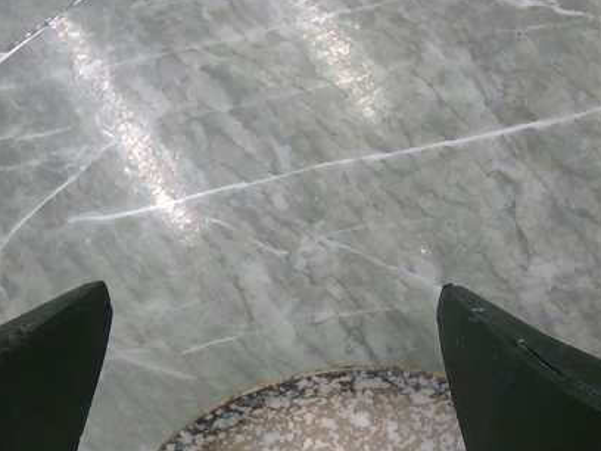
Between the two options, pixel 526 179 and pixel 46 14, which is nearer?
pixel 526 179

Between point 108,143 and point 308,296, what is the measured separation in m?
0.133

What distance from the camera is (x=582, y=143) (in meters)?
0.274

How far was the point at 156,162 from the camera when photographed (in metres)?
0.302

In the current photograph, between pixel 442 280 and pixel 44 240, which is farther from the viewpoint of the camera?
pixel 44 240

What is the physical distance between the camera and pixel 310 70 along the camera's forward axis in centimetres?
29.2

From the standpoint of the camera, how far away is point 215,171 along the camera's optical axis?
0.298 m

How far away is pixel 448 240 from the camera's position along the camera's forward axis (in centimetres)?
28.2

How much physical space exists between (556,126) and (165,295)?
0.691 feet

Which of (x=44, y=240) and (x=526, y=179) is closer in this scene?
(x=526, y=179)

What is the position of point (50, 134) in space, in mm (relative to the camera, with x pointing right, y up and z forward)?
(-135, 49, 311)

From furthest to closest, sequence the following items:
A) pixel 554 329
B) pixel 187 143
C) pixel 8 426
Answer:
pixel 187 143 → pixel 554 329 → pixel 8 426

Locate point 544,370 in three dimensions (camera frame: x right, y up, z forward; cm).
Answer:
(3.8, -2.2, 9.0)

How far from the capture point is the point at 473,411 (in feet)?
0.397

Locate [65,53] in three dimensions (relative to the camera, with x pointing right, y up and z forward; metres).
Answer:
(-0.127, 0.093, 0.310)

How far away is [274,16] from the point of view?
295mm

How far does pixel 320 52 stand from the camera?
29.1 centimetres

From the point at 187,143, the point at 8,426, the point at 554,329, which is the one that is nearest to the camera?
the point at 8,426

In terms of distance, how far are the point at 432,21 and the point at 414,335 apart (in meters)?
0.154

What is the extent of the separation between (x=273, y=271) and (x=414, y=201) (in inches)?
3.09

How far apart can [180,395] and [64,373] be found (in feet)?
0.613

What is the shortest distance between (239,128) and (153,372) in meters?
0.134

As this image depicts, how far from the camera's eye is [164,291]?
0.301 metres
